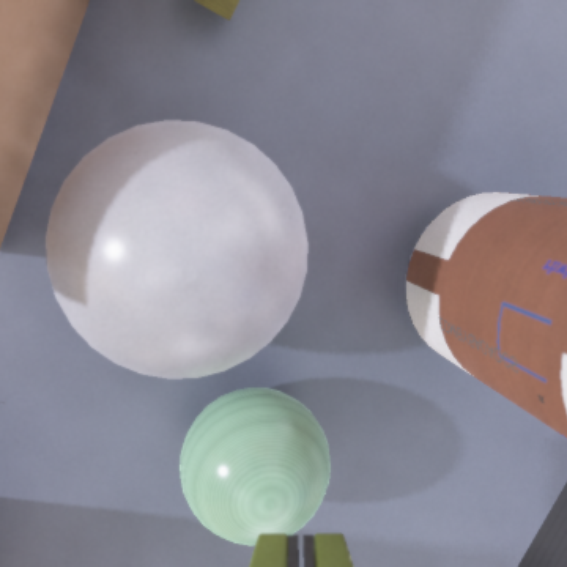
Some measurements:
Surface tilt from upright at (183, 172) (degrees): 53
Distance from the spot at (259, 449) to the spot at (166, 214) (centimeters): 6.3
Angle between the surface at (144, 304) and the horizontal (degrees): 23
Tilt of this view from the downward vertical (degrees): 17
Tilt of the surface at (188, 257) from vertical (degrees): 81
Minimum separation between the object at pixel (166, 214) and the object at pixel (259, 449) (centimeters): 1.4
